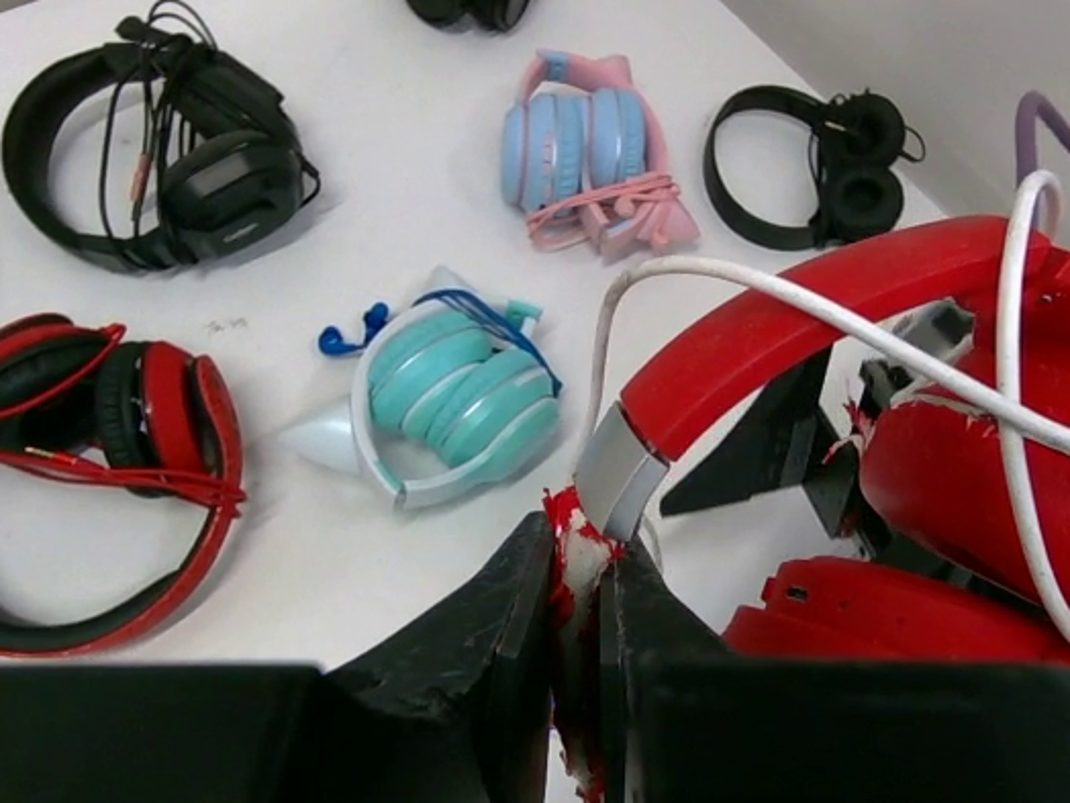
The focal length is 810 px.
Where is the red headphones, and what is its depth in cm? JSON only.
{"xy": [52, 387], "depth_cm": 41.4}
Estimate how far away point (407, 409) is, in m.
0.475
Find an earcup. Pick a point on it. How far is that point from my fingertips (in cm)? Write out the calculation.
Where the fingertips would meet: at (579, 536), depth ≈ 14.9 cm
Earcup: at (864, 199), depth ≈ 65.9 cm
Forward = object depth - fingertip depth = 65.9 - 14.9 = 51.0 cm
Right of the fingertips ≈ 21.4 cm
Down from the fingertips ≈ -22.0 cm
Distance = √(forward² + right² + down²) = √(51.0² + 21.4² + (-22.0)²) = 59.5 cm
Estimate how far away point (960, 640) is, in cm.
13.2
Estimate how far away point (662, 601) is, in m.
0.099
